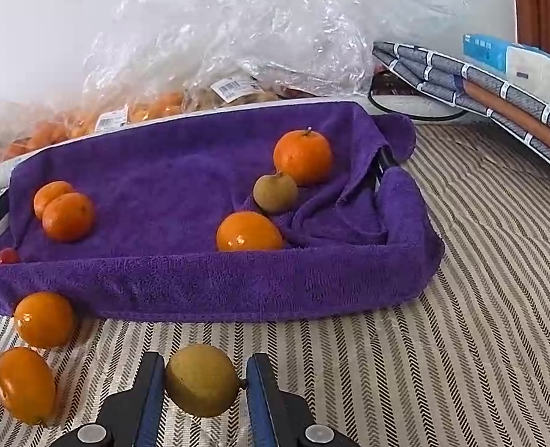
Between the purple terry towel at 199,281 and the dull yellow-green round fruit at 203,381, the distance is 2.7 inches.
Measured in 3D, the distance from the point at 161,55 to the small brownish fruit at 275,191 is 12.7 inches.
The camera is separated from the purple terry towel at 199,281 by 6.6 inches.
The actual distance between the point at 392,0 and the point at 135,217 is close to 11.4 inches.
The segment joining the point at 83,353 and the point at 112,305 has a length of 1.2 inches.
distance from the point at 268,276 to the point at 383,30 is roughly 11.5 inches
